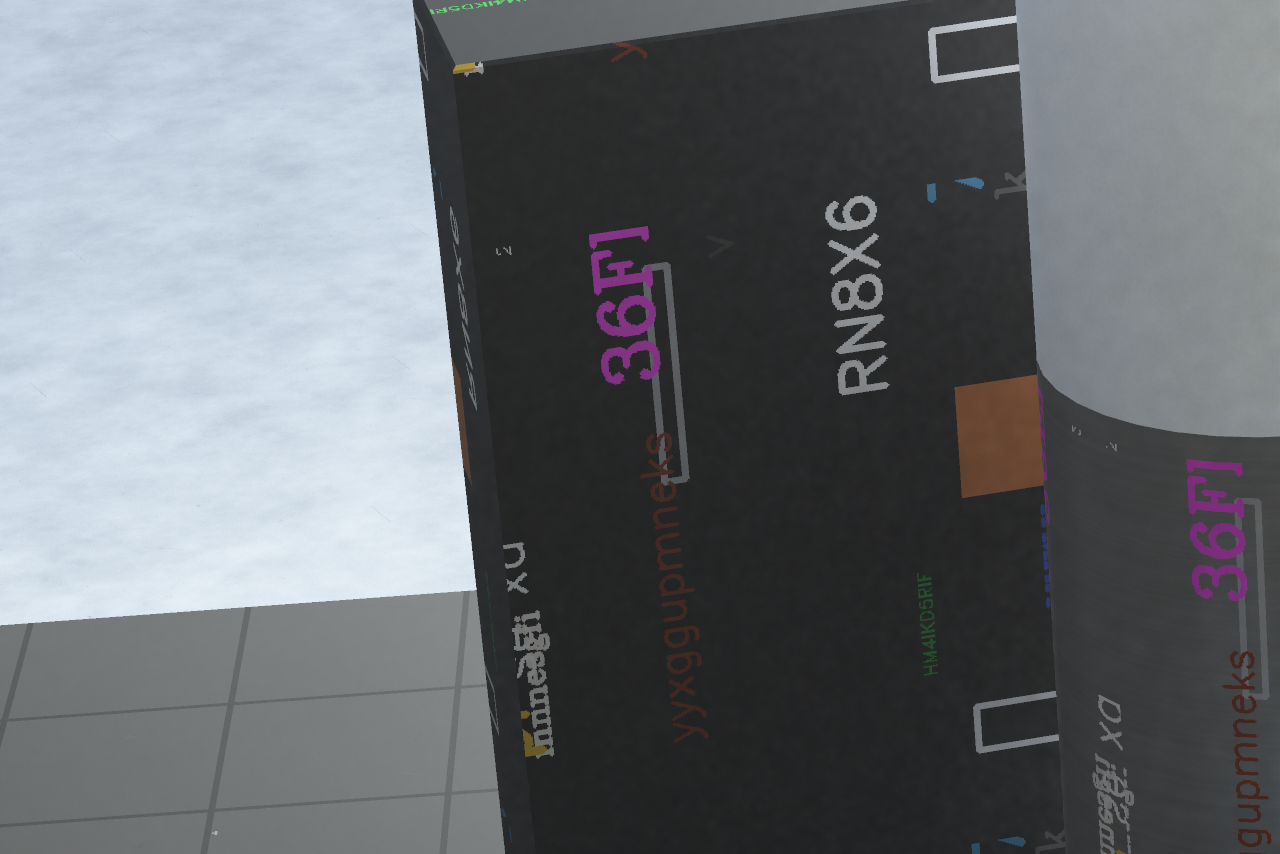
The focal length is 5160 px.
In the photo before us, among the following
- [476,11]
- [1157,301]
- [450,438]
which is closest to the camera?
[1157,301]

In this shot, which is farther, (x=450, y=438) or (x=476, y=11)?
(x=450, y=438)

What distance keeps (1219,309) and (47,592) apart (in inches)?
76.99

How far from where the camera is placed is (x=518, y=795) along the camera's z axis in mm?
1075

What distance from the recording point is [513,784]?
1081 millimetres

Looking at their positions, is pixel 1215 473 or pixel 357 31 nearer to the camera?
pixel 1215 473

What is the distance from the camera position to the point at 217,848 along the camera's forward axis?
113.9cm

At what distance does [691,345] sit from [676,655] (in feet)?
0.222

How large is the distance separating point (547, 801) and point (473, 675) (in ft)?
0.511

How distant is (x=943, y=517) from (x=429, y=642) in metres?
0.214

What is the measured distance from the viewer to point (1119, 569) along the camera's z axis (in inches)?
37.04

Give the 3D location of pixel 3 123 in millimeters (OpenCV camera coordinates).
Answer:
(-435, -207, 3523)

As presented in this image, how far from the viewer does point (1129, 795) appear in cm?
96.0

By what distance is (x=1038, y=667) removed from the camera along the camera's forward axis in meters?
1.064

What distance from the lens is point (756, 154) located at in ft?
3.311

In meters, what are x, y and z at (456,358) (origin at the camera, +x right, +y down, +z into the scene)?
(-0.038, -0.014, 1.064)

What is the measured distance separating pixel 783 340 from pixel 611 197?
0.048 metres

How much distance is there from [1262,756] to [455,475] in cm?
198.2

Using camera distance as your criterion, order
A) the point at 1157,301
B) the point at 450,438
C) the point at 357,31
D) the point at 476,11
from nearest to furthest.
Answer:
the point at 1157,301 → the point at 476,11 → the point at 450,438 → the point at 357,31

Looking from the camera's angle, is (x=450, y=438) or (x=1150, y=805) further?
(x=450, y=438)

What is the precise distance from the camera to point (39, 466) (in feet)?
9.754

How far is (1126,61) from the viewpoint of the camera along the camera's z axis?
896 millimetres

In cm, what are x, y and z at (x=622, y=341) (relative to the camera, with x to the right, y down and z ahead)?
(-0.3, -1.7, 101.9)
